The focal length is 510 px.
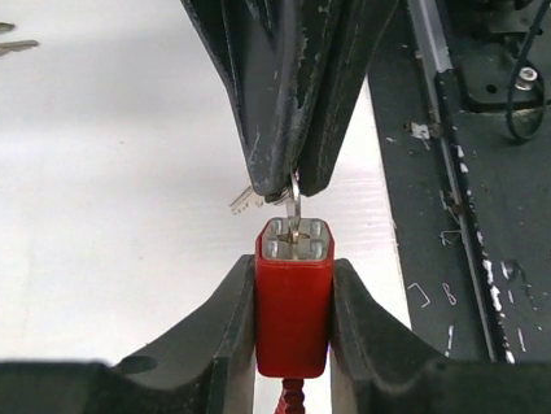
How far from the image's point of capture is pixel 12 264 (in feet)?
0.879

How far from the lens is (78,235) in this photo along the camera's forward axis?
0.895 feet

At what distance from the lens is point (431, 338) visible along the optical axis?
26.1 cm

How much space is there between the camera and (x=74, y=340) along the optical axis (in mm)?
252

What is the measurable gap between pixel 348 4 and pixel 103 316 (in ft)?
0.685

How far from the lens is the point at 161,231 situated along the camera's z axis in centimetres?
27.2

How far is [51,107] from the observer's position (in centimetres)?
30.4

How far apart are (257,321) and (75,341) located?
169 mm

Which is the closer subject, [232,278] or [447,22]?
[232,278]

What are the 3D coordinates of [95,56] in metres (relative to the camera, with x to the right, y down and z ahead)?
(-0.111, -0.093, 0.317)

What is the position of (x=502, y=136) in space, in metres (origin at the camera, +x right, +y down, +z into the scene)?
(0.132, -0.041, 0.284)

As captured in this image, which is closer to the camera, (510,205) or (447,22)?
(510,205)

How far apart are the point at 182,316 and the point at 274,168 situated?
157mm

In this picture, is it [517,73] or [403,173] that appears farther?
[403,173]

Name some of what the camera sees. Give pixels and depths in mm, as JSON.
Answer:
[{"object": "red lock", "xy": [296, 299], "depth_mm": 114}]

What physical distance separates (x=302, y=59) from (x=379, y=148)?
0.194 metres

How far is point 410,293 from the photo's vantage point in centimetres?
27.0

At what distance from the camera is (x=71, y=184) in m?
0.284
